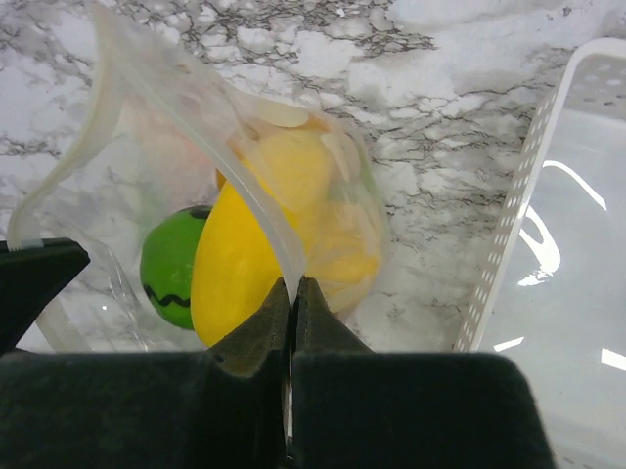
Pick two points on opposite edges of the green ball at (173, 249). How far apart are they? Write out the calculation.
True size ≈ 6.3 cm
Edges: (162, 317), (179, 212)
Apparent size = √((179 − 162)² + (317 − 212)²) = 106 px
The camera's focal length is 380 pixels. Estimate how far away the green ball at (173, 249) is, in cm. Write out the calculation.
Depth = focal length × true size / apparent size = 380 × 6.3 / 106 = 22.6 cm
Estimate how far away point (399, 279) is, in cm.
34.2
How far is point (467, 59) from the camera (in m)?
0.324
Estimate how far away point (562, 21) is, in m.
0.309
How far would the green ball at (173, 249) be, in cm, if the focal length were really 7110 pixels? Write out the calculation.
Depth = focal length × true size / apparent size = 7110 × 6.3 / 106 = 422.6 cm
